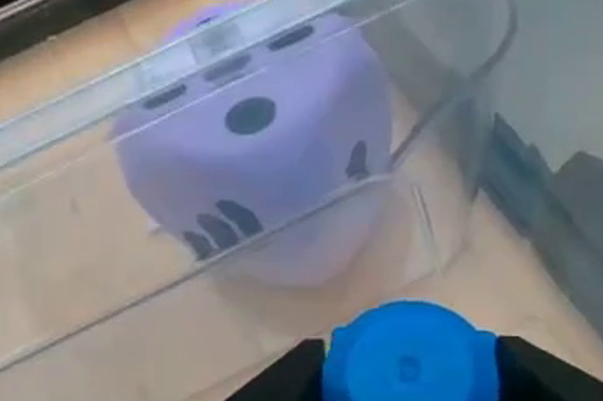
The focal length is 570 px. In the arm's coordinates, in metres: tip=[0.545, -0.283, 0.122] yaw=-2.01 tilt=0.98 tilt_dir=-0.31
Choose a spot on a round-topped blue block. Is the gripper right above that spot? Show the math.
Round-topped blue block: at (407, 384)
Spot straight below the gripper: (408, 358)
Offset right in the picture ≈ 0.001 m
Offset up in the picture ≈ -0.015 m
Picture right, in the arm's axes = (cos(yaw), sin(yaw)) = (cos(-2.01), sin(-2.01)) = (-0.425, -0.905)
Picture up, in the arm's axes = (-sin(yaw), cos(yaw)) = (0.905, -0.425)
Move = offset right · picture right + offset up · picture up = 0.001 · (-0.425, -0.905) + (-0.015) · (0.905, -0.425) = (-0.014, 0.005) m
Target = tip + move = (0.545, -0.283) + (-0.014, 0.005) = (0.531, -0.278) m
Distance to move = √((-0.014)² + 0.005²) = 0.015 m
Lined up (within 0.02 m)? 0.015 < 0.02, so yes
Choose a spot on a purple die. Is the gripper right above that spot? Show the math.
Purple die: at (260, 146)
Spot straight below the gripper: (408, 358)
Offset right in the picture ≈ -0.041 m
Offset up in the picture ≈ 0.076 m
Picture right, in the arm's axes = (cos(yaw), sin(yaw)) = (cos(-2.01), sin(-2.01)) = (-0.425, -0.905)
Picture up, in the arm's axes = (-sin(yaw), cos(yaw)) = (0.905, -0.425)
Move = offset right · picture right + offset up · picture up = -0.041 · (-0.425, -0.905) + 0.076 · (0.905, -0.425) = (0.086, 0.005) m
Target = tip + move = (0.545, -0.283) + (0.086, 0.005) = (0.631, -0.278) m
Distance to move = √(0.086² + 0.005²) = 0.086 m
Lined up (within 0.02 m)? 0.086 ≥ 0.02, so no
